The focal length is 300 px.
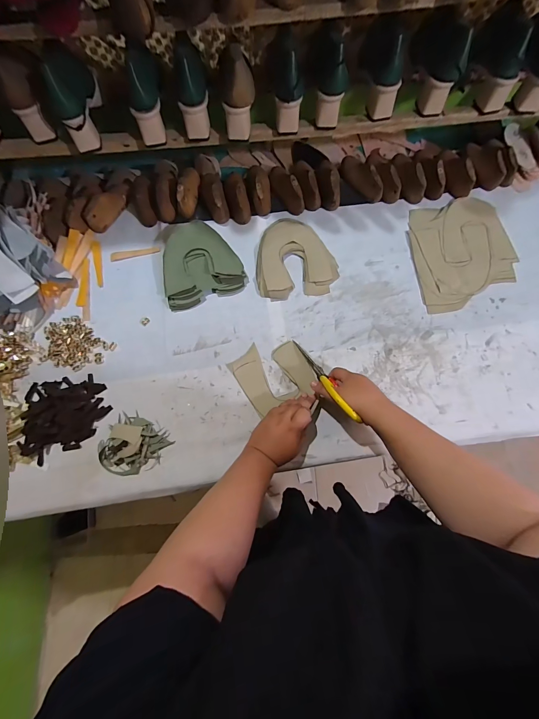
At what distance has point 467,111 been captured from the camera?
67.4cm

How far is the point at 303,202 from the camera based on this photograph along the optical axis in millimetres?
689

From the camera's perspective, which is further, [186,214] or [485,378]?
[186,214]

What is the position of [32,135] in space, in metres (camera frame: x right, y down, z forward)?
(-0.488, -0.459, 0.625)

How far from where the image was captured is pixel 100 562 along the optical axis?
1219 millimetres

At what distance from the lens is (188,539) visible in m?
0.347

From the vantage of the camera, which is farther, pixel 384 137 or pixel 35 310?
pixel 384 137

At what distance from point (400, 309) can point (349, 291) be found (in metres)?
0.114

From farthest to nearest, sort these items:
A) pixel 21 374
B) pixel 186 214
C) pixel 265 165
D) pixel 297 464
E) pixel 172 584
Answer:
pixel 265 165
pixel 186 214
pixel 21 374
pixel 297 464
pixel 172 584

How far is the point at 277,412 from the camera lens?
546 mm

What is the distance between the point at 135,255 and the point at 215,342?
0.961 feet

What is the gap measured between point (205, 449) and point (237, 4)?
70.7 centimetres

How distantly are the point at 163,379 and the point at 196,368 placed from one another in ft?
0.228

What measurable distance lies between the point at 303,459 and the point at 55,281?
2.116ft

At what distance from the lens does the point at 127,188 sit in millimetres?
732

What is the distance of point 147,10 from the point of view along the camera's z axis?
0.432 meters

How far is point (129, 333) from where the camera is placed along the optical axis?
64.3 cm

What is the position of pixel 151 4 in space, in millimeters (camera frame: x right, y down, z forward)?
(-171, -513, 440)

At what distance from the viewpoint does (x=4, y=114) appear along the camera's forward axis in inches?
24.84

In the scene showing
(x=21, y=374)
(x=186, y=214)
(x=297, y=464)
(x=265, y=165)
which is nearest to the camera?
(x=297, y=464)

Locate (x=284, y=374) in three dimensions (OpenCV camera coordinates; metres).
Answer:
(0.029, 0.030, 0.610)

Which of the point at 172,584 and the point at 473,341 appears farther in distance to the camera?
the point at 473,341

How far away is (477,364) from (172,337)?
2.056 feet
